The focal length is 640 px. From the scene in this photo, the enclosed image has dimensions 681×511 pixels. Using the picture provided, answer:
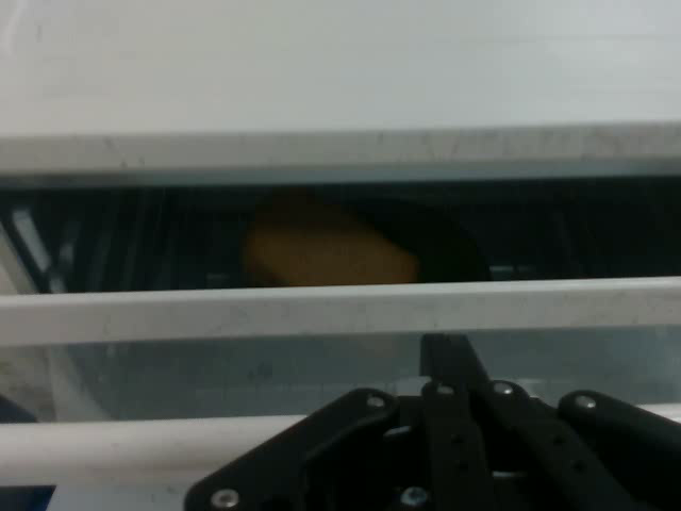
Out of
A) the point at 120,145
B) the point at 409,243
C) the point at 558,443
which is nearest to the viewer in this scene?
the point at 558,443

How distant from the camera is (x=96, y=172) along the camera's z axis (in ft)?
0.80

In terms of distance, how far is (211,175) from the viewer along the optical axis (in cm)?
24.6

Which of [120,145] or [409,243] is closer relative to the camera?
[120,145]

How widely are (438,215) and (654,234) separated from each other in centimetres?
14.5

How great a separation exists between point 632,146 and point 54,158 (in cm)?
21.5

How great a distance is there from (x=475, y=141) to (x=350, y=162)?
4.7cm

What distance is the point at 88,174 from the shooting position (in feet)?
0.80

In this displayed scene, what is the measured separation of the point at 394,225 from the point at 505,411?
1.149ft

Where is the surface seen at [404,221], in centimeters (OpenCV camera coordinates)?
(4.7, -2.4, 47.8)

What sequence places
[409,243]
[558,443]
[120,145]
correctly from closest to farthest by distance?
[558,443]
[120,145]
[409,243]

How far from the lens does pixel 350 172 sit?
0.812 ft

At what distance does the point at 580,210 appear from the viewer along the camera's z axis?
0.54 meters

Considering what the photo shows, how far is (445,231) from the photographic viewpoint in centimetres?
47.3

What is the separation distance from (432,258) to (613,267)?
14.1 cm

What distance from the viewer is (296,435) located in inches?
4.78

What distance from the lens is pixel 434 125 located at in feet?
0.78

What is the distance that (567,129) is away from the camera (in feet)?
0.78

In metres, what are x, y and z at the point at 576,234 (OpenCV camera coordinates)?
(0.195, -0.017, 0.539)

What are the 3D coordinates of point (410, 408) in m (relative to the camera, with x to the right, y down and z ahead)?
(0.015, 0.033, 0.137)

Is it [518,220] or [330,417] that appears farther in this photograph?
[518,220]

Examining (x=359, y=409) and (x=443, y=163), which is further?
(x=443, y=163)

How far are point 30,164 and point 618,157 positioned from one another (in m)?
0.22
